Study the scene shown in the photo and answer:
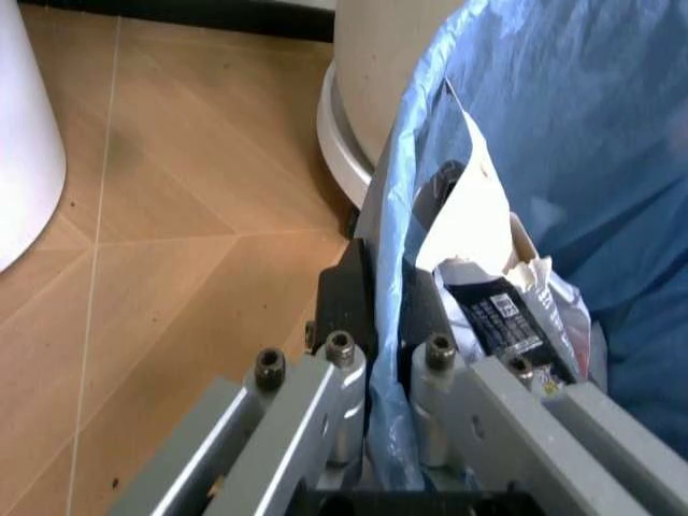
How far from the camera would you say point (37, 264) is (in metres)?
0.449

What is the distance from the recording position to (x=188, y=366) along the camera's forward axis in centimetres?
44.9

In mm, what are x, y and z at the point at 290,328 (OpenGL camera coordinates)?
(-76, -75, -511)

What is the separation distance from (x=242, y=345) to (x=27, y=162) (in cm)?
31.1

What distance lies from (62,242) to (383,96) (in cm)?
46.2

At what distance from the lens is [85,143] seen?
547 millimetres

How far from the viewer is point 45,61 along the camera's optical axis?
59.2cm

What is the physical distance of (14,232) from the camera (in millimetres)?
422

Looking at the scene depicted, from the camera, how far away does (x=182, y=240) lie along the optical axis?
0.523m

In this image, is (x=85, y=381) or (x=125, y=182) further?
(x=125, y=182)

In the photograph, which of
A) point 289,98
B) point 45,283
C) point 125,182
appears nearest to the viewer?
point 45,283

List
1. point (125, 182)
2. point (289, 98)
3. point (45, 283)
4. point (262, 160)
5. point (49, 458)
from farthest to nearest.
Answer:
point (289, 98) > point (262, 160) > point (125, 182) > point (45, 283) > point (49, 458)

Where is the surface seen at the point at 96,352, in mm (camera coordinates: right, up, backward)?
(-307, -86, -426)

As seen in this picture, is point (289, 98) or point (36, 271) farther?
point (289, 98)

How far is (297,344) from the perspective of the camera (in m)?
0.499

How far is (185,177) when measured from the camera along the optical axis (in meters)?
0.573

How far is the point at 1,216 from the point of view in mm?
401

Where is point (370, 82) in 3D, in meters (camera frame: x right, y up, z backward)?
(0.037, 0.179, -0.462)

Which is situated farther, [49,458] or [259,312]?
[259,312]

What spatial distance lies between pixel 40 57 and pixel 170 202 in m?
0.323

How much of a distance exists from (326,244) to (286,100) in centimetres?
28.2

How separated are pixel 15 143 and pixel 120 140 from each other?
182 millimetres

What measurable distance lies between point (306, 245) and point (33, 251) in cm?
37.5
